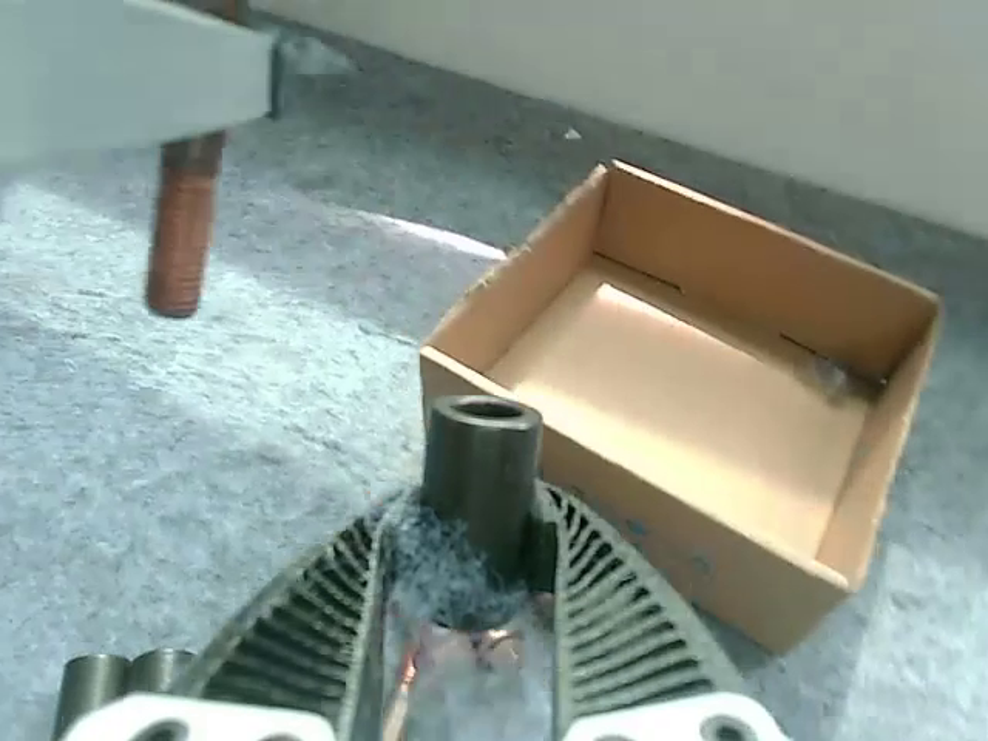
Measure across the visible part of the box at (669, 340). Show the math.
True size ≈ 16.6 cm
Edge pixels: (531, 237), (885, 503)
Size in the image = √((885 − 531)² + (503 − 237)²) = 443 px
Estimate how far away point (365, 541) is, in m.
0.106
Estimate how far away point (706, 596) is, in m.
0.237
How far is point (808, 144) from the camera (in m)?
0.416
